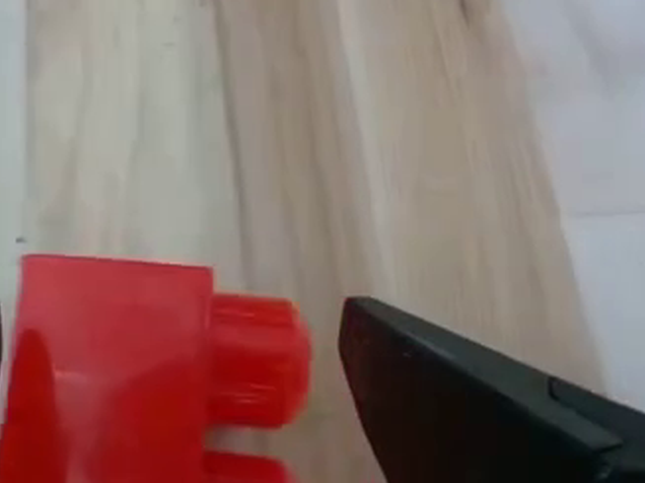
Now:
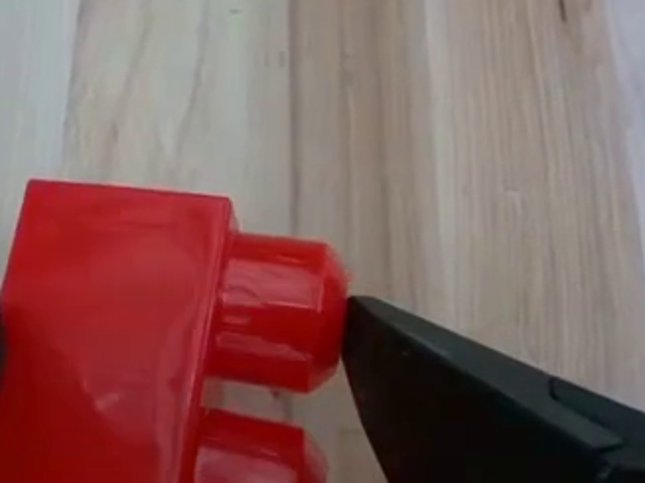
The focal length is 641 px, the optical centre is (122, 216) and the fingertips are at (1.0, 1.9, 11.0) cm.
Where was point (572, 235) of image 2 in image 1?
[495, 211]
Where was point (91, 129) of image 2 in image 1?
[50, 169]
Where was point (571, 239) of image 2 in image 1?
[495, 215]
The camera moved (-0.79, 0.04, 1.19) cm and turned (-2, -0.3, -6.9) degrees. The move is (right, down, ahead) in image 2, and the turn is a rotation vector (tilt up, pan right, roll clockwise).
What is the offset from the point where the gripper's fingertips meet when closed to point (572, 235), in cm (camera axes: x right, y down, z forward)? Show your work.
In image 1: (495, 211)
Lens distortion: small
Corrected for the turn = (495, 211) rotated by (2, 0.3, 6.9) degrees = (499, 234)
Disparity in x = 499 - 572 = -73 px
Pixels from centre = 499 - 122 = 377 px
Depth = (focal length * move right - pixels from centre * move ahead) / disparity = (641 * (-0.79) - 377 * 1.19) / (-73) = (-506.39 - 448.63) / (-73) = -955.02 / (-73) = 13.1 cm
Right of the camera = (x - centre x) * depth / focal length = (572 - 122) * 13.1 / 641 = 9.2 cm
Down from the camera = (y - centre y) * depth / focal length = (235 - 216) * 13.1 / 641 = 0.4 cm
From the fingertips = (right, down, depth) - fingertips = (9.2, 0.4, 13.1) - (1.0, 1.9, 11.0) = (8.2, -1.5, 2.1) cm
Between the fingers? no
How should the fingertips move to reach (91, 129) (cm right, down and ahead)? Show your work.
In image 1: (50, 169)
Lens distortion: small
Corrected for the turn = (50, 169) rotated by (2, 0.3, 6.9) degrees = (61, 138)
Disparity in x = 61 - 91 = -30 px
Pixels from centre = 61 - 122 = -61 px
Depth = (focal length * move right - pixels from centre * move ahead) / disparity = (641 * (-0.79) - (-61) * 1.19) / (-30) = (-506.39 - (-72.59)) / (-30) = -433.8 / (-30) = 14.5 cm
Right of the camera = (x - centre x) * depth / focal length = (91 - 122) * 14.5 / 641 = -0.7 cm
Down from the camera = (y - centre y) * depth / focal length = (129 - 216) * 14.5 / 641 = -2.0 cm
From the fingertips = (right, down, depth) - fingertips = (-0.7, -2.0, 14.5) - (1.0, 1.9, 11.0) = (-1.7, -3.9, 3.5) cm
Between the fingers? no
